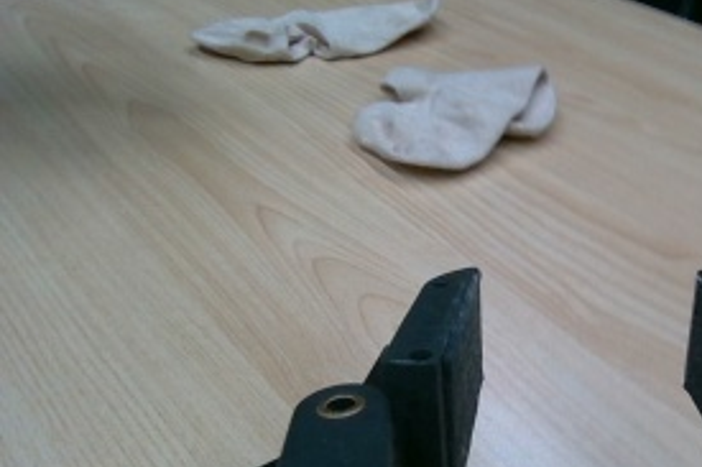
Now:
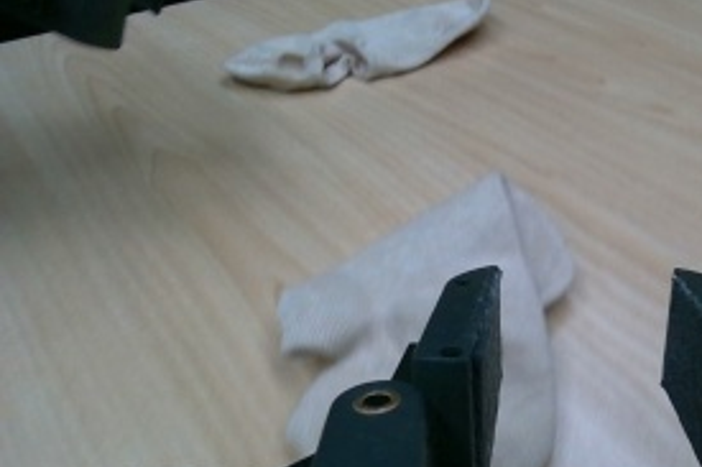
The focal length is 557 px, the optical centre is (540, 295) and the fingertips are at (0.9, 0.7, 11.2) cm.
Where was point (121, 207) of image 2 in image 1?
[102, 142]
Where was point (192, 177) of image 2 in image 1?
[170, 123]
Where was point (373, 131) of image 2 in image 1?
[337, 100]
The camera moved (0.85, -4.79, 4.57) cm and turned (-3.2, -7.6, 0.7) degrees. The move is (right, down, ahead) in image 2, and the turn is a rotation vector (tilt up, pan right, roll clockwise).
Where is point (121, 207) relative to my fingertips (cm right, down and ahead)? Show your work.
In image 1: (102, 142)
Lens distortion: small
With the camera's turn undone = (102, 142) rotated by (3.2, 7.6, -0.7) degrees = (203, 128)
Disparity in x = 203 - 121 = 82 px
Pixels from centre = 203 - 540 = -337 px
Depth = (focal length × move right - pixels from centre × move ahead) / disparity = (557 × 0.85 - (-337) × 4.57) / 82 = (473.45 - (-1540.09)) / 82 = 2013.54 / 82 = 24.6 cm
Right of the camera ≈ -18.7 cm
Down from the camera ≈ -3.9 cm
Offset = (right, down, depth) - fingertips = (-18.7, -3.9, 24.6) - (0.9, 0.7, 11.2) = (-19.6, -4.6, 13.4) cm
If I closed now, would that point be between the fingertips? no
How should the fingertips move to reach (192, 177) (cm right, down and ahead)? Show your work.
In image 1: (170, 123)
Lens distortion: small
With the camera's turn undone = (170, 123) rotated by (3.2, 7.6, -0.7) degrees = (261, 106)
Disparity in y = 106 - 177 = -71 px
Pixels from centre = 106 - 295 = -189 px
Depth = (focal length × move down - pixels from centre × move ahead) / disparity = (557 × (-4.79) - (-189) × 4.57) / (-71) = (-2668.03 - (-863.73)) / (-71) = -1804.3 / (-71) = 25.4 cm
Right of the camera ≈ -16.0 cm
Down from the camera ≈ -5.5 cm
Offset = (right, down, depth) - fingertips = (-16.0, -5.5, 25.4) - (0.9, 0.7, 11.2) = (-16.9, -6.2, 14.2) cm
If I closed now, would that point be between the fingertips? no
